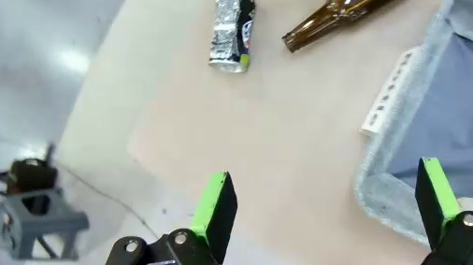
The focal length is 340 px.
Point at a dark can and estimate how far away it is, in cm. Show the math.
Location: (236, 4)
Opposite edges: (213, 27), (251, 31)
Size in pixels = √((251 − 213)² + (31 − 27)²) = 38 px
Physical size ≈ 5.2 cm
Depth = focal length × physical size ÷ size in pixels = 340 × 5.2 ÷ 38 = 46.5 cm
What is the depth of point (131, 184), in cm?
143.8
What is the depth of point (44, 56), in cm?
166.4
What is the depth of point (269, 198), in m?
0.422
